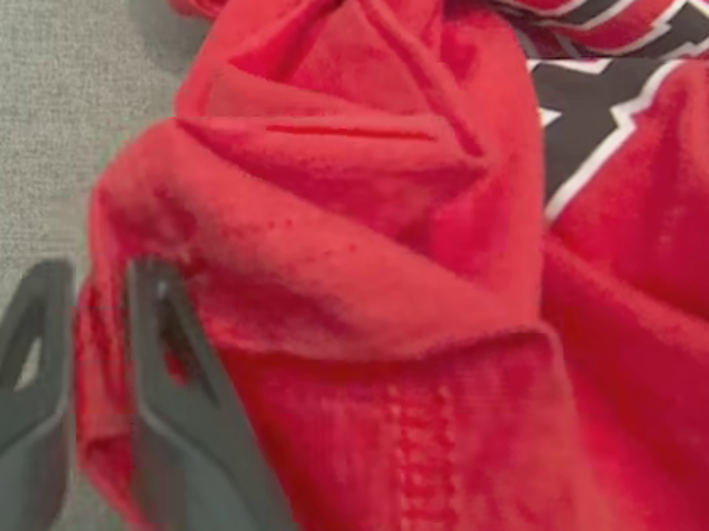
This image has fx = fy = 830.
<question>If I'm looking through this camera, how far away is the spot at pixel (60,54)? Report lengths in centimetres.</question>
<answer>21.0</answer>
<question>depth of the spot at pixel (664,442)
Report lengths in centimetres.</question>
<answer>16.7</answer>
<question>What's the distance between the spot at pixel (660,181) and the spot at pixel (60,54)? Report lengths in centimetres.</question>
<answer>14.0</answer>
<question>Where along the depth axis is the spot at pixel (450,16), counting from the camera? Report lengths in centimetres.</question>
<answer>20.2</answer>
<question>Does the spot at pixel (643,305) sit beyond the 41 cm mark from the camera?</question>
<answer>no</answer>
